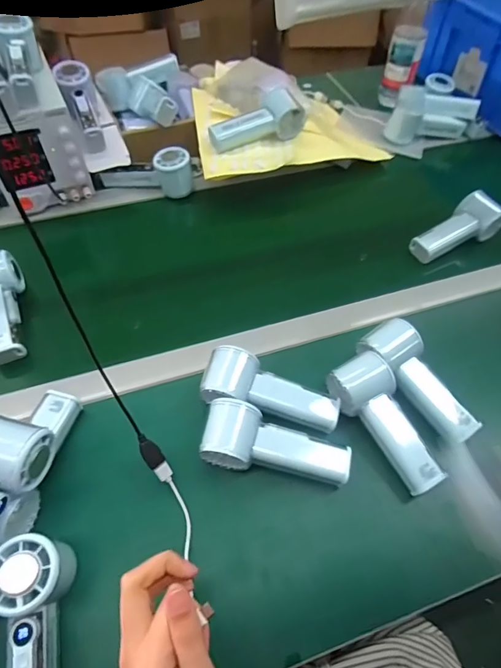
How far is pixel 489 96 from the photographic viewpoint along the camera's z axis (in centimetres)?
83.7

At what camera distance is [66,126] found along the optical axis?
1.880 feet

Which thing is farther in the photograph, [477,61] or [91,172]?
[477,61]

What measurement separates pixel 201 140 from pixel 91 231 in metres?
0.250

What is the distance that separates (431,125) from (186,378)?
694 mm

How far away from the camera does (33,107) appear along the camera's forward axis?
0.558m

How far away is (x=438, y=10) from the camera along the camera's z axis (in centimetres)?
88.5

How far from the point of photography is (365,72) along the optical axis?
1.292 metres

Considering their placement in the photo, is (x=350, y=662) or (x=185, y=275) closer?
(x=350, y=662)

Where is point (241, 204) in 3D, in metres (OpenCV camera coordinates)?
(-0.018, -0.261, 0.826)

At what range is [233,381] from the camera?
1.450 feet

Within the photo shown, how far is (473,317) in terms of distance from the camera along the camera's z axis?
615mm

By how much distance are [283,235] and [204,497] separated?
0.581 metres

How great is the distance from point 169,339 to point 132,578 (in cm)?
67.3

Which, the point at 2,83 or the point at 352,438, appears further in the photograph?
the point at 2,83

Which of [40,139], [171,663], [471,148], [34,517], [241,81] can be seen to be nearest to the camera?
[171,663]

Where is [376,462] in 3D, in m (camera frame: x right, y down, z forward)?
(0.132, 0.135, 0.433)

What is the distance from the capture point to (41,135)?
1.888ft

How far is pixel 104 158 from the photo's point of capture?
0.676m

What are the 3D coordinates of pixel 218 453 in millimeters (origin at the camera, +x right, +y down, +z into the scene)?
(-31, 116, 399)

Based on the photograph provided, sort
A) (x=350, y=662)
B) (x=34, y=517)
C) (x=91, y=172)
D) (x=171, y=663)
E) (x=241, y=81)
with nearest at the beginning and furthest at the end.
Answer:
(x=171, y=663) < (x=34, y=517) < (x=350, y=662) < (x=91, y=172) < (x=241, y=81)

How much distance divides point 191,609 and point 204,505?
16.5 cm

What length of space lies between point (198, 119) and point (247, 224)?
22.0cm
